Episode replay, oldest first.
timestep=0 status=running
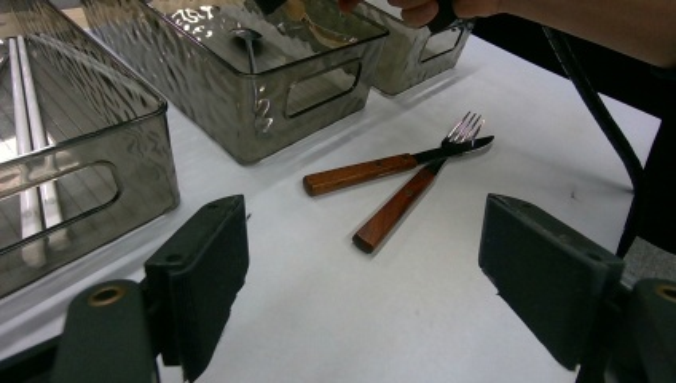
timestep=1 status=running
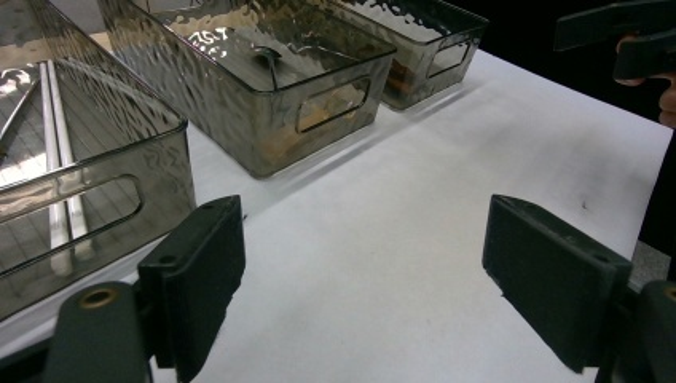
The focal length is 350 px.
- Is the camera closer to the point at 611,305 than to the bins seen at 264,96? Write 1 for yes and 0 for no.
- 1
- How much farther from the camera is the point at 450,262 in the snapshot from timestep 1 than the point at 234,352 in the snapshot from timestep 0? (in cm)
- 7.0 cm
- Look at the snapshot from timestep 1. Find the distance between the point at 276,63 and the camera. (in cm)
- 40.9 cm
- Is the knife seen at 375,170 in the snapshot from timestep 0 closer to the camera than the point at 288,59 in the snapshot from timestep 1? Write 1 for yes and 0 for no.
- 1
